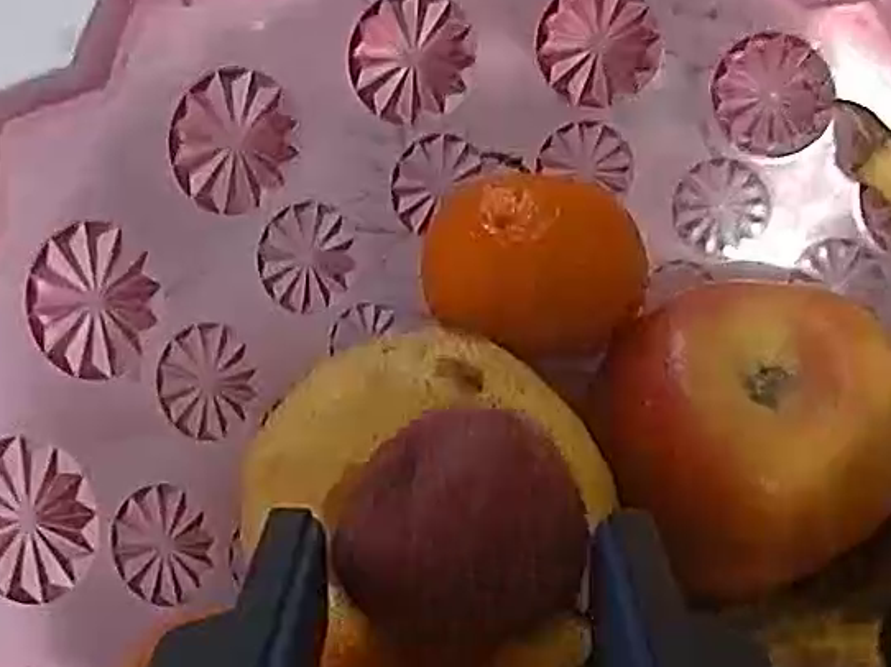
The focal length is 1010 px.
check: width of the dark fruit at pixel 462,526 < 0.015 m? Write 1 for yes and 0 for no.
0

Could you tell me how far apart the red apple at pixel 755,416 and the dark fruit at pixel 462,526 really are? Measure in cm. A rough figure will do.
9 cm

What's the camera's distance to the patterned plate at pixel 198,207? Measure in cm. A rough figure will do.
20 cm

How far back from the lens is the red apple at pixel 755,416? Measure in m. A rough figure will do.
0.18 m

